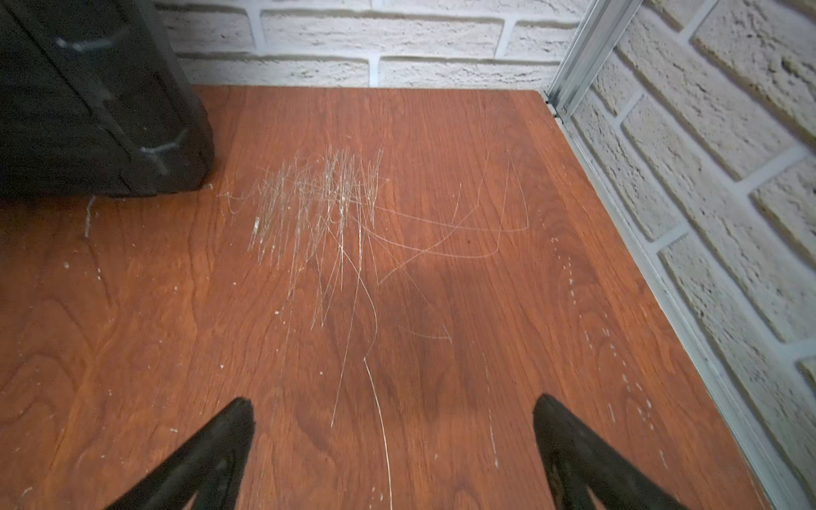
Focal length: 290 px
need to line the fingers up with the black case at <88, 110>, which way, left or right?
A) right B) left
B) left
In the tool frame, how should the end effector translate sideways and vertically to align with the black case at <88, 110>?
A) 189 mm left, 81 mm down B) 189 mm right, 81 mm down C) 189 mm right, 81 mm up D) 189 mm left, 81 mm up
D) 189 mm left, 81 mm up
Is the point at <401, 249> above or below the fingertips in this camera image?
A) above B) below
A) above
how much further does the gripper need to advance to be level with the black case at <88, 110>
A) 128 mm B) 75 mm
A) 128 mm
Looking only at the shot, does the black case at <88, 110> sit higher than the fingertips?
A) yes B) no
A) yes
